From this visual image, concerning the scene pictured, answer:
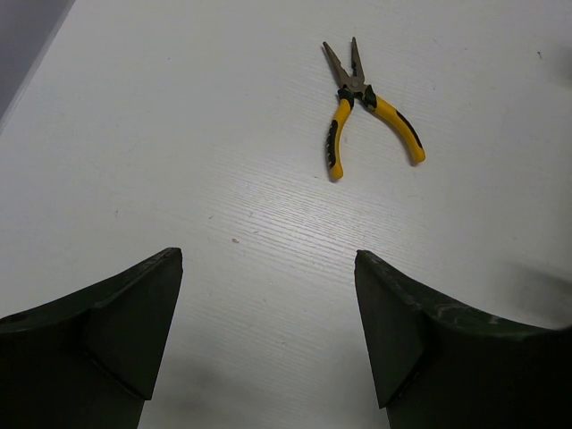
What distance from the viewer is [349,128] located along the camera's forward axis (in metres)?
0.365

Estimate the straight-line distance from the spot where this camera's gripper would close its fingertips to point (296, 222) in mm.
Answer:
194

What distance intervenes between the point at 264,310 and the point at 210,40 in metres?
0.286

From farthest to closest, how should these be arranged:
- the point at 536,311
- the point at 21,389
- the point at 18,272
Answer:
the point at 536,311
the point at 18,272
the point at 21,389

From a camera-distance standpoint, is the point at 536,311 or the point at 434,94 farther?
the point at 434,94

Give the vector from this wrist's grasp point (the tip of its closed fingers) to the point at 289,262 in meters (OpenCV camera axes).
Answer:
(0.015, 0.025, 0.184)

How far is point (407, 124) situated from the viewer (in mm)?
355

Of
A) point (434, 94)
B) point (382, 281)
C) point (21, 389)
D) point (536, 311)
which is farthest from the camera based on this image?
point (434, 94)

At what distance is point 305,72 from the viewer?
37.4cm

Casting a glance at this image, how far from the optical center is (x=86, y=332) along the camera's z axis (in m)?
0.078

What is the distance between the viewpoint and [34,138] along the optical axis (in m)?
0.340

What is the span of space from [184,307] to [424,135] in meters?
0.298

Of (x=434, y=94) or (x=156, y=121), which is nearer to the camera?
(x=156, y=121)

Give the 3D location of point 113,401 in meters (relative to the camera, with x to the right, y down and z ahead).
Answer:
(-0.043, 0.048, 0.090)

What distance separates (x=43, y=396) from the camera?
2.61 inches

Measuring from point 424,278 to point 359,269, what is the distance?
232 mm

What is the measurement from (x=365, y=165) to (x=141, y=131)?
0.227 meters

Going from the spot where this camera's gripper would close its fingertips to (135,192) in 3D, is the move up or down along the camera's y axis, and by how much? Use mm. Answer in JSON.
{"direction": "up", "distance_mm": 41}

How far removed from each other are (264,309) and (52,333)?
0.266 metres

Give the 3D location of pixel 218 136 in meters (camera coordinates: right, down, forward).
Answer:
(-0.061, -0.082, 0.352)

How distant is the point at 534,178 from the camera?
0.369 metres

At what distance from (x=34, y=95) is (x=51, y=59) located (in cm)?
4.2

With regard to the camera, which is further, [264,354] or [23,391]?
[264,354]

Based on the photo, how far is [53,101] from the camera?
0.348 meters

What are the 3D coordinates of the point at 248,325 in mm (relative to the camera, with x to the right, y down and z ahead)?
(-28, 98, 319)

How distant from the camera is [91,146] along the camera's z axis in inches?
13.43

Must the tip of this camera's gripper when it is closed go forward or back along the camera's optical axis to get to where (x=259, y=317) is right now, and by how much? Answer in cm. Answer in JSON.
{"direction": "forward", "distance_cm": 17.2}
